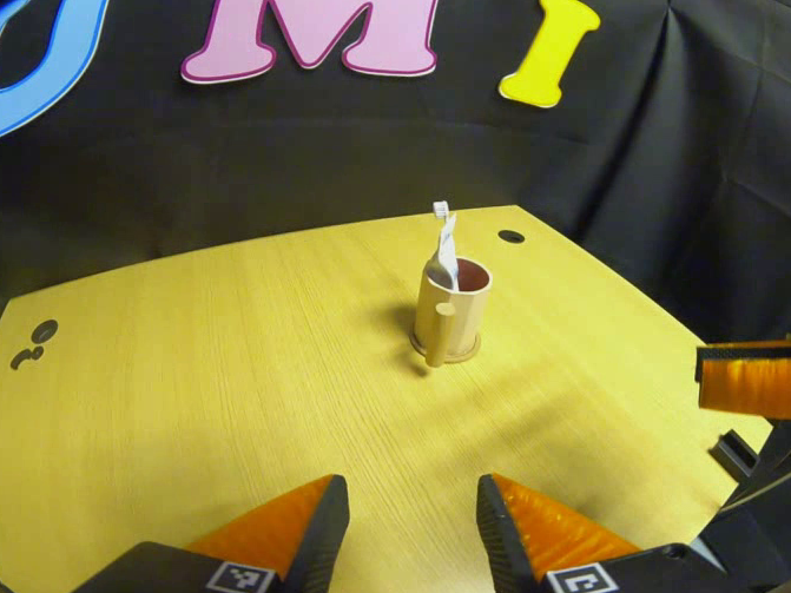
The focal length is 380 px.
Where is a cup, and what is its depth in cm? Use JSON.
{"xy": [446, 334], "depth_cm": 36.1}
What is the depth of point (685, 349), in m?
0.512
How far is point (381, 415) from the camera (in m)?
0.369
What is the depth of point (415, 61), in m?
0.430
